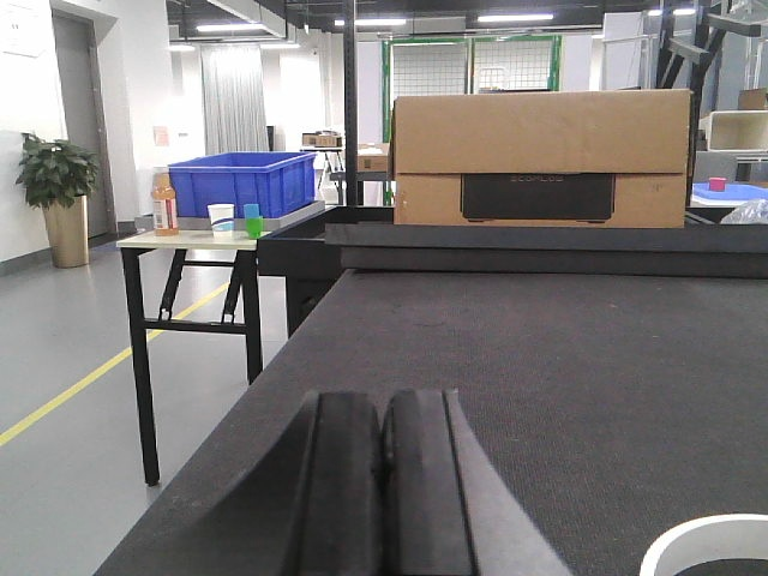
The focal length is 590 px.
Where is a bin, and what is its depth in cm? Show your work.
Position in the image: (241, 183)
Endpoints: (173, 184), (315, 184)
Size in pixels = 315 − 173 = 142 px
Actual size ≈ 46.8 cm
Distance = focal length × actual size / size in pixels = 590 × 46.8 / 142 = 194.5 cm
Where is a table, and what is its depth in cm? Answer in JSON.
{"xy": [181, 240], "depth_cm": 175.4}
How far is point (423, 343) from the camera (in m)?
0.65
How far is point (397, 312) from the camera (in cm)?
76.4
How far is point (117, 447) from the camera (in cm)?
219.3
